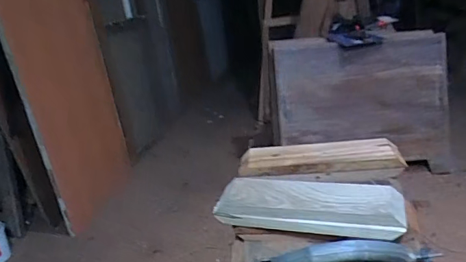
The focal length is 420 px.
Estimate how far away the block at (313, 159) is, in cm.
104.6
